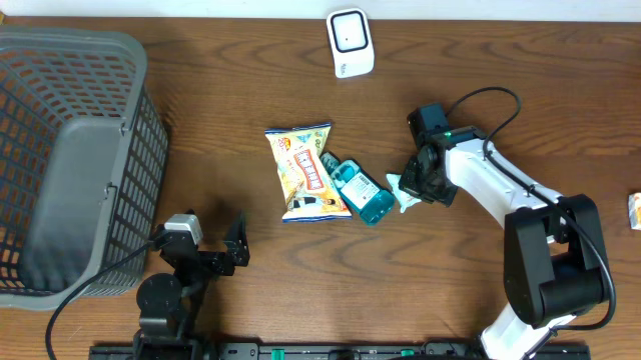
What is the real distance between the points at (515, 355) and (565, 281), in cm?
19.9
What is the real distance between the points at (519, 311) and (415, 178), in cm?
36.3
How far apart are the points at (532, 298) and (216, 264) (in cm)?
43.9
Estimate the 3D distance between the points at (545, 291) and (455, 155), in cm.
21.8
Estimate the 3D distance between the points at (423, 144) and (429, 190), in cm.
9.4
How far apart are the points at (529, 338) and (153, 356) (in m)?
0.486
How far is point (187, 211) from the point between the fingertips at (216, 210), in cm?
4.8
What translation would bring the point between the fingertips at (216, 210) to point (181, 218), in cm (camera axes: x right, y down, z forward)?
-5.4, 1.2, -1.6
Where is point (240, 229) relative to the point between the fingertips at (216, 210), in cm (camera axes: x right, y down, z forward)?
4.4, 2.9, -2.2
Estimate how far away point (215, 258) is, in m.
0.677
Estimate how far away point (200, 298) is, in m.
0.676
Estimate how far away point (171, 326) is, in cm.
59.1
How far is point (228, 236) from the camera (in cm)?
69.4
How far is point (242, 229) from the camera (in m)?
0.743
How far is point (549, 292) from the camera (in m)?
0.475
